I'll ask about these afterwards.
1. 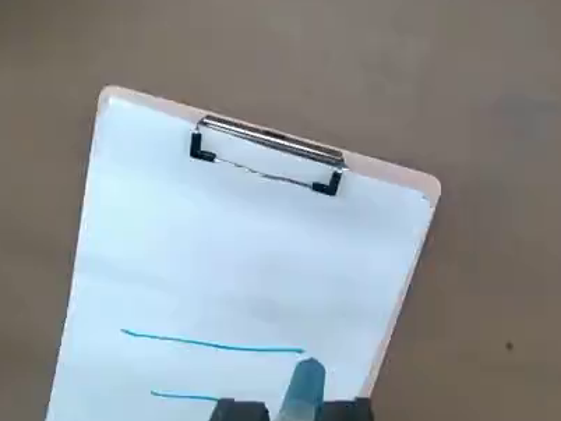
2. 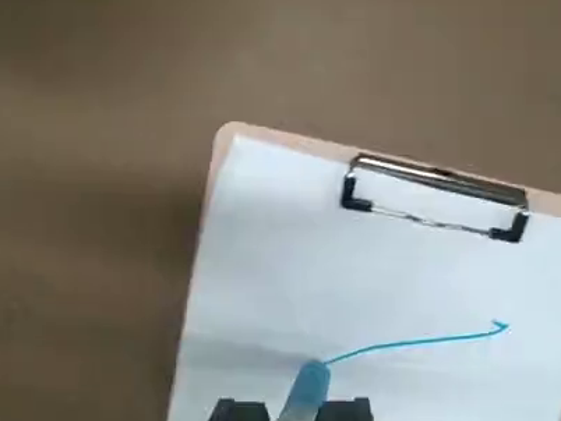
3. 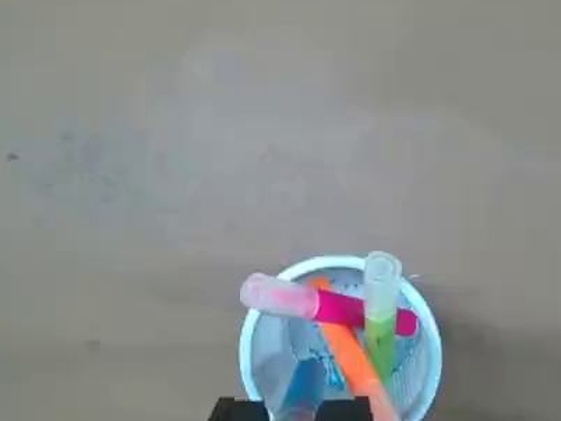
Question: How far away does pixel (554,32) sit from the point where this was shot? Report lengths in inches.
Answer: Around 12.5 in

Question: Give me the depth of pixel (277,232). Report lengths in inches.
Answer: Around 13.4 in

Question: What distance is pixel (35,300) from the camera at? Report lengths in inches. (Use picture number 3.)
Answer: Around 14.5 in

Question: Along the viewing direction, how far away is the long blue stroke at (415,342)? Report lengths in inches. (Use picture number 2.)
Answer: Around 10.8 in

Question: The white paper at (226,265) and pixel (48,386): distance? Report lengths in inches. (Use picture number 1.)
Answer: Around 6.6 in

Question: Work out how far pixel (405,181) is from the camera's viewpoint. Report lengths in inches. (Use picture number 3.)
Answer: Around 12.9 in

